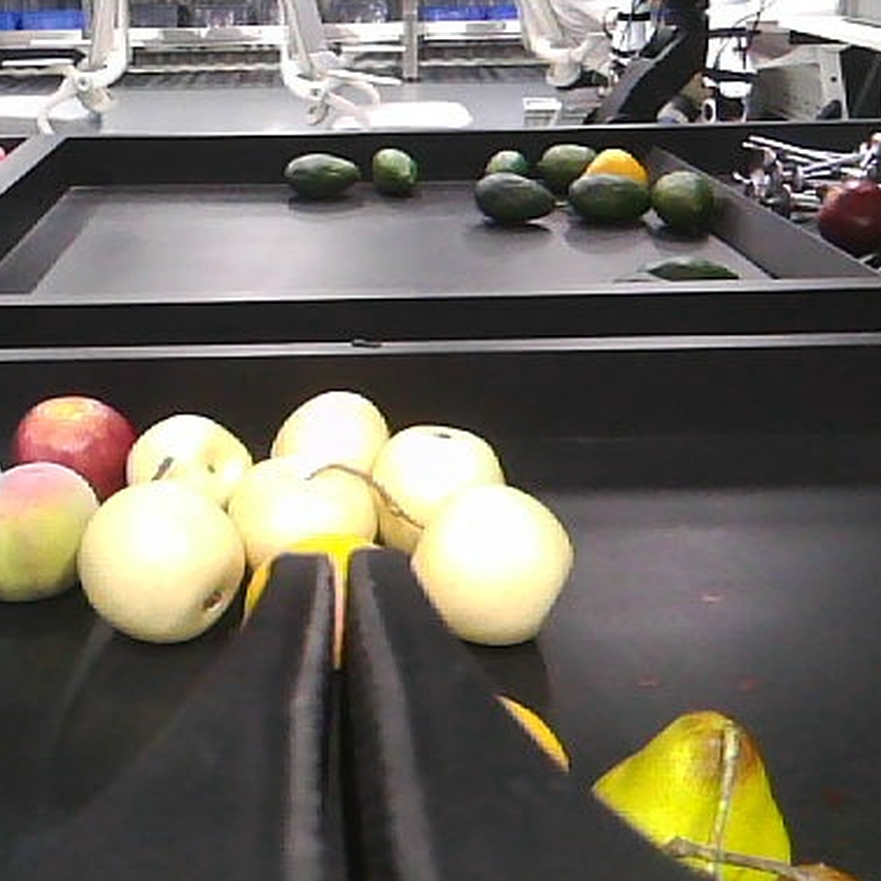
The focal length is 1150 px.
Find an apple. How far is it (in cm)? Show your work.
Pixel: (161, 558)
Edge pixels: (103, 505), (216, 618)
Span in the image = √((216 − 103)² + (618 − 505)²) = 160 px
True span ≈ 8.4 cm
Depth = focal length × true span ÷ span in the image = 1150 × 8.4 ÷ 160 = 60.4 cm
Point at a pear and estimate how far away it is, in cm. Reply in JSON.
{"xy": [695, 786], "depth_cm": 40.0}
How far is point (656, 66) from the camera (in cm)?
238.3
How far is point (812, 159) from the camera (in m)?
1.50
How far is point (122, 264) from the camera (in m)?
1.23
